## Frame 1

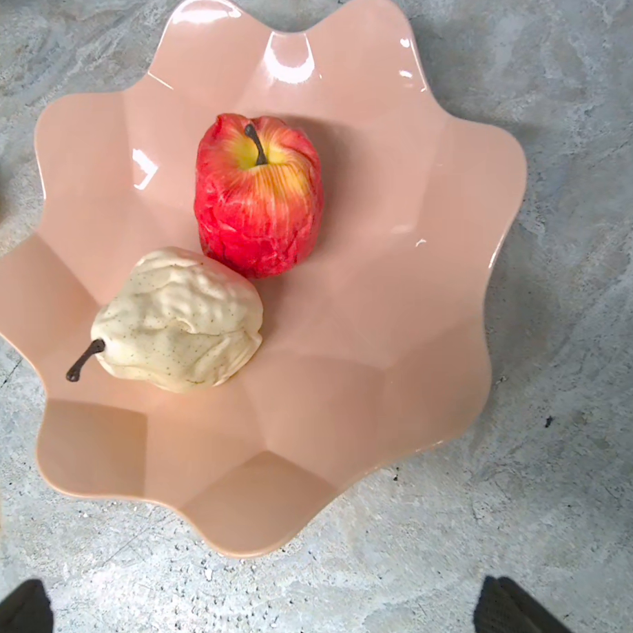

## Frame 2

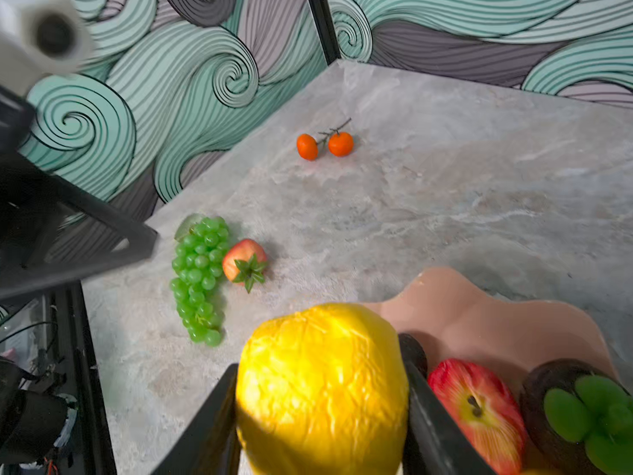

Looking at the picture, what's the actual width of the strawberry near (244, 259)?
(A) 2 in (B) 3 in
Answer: A
